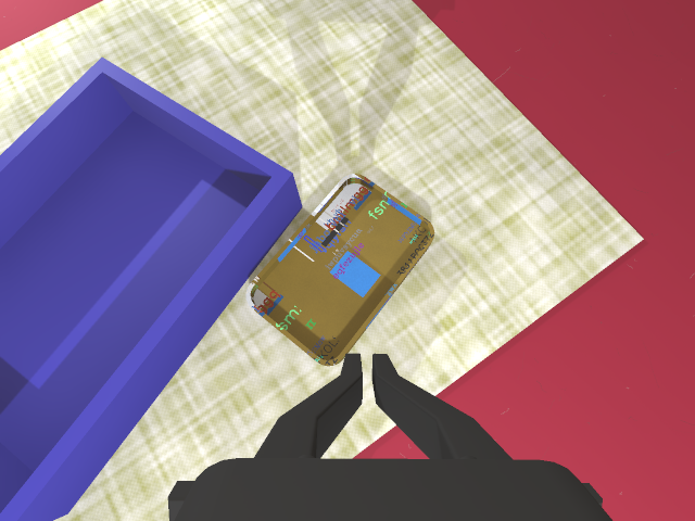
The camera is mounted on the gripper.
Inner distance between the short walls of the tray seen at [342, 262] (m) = 0.101
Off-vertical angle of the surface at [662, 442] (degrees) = 90
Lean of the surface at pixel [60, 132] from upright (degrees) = 0
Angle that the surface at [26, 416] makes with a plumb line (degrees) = 90
